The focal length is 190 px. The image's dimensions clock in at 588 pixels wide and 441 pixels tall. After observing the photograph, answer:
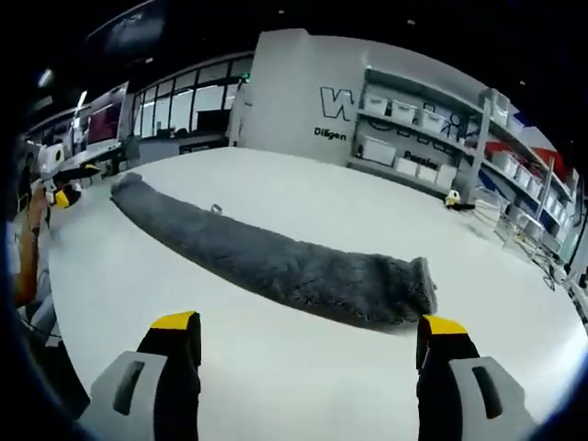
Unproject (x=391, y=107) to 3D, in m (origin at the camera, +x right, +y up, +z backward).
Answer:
(0.998, 1.394, -1.749)

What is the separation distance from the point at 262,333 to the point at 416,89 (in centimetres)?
270.7

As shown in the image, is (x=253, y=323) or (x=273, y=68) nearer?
(x=253, y=323)

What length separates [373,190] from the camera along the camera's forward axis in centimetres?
70.7

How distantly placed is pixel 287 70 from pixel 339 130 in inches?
48.52

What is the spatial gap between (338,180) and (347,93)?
223.0 centimetres

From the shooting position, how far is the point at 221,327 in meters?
0.156

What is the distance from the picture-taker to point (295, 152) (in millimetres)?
2681

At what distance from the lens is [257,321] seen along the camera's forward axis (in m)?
0.173

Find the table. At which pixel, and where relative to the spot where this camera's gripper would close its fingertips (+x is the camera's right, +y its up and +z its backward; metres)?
(304, 385), offset (-0.012, -0.073, 0.006)

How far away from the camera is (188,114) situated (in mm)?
3391

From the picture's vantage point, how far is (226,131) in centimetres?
240.2

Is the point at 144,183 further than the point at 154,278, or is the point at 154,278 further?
the point at 144,183

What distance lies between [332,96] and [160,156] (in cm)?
243.7

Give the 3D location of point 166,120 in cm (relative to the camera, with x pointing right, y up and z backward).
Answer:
(-368.0, 289.1, -358.2)

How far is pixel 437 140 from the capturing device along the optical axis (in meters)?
1.982

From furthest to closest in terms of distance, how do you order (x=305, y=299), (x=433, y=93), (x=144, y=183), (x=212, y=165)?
(x=433, y=93)
(x=212, y=165)
(x=144, y=183)
(x=305, y=299)

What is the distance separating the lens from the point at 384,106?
1.716 meters
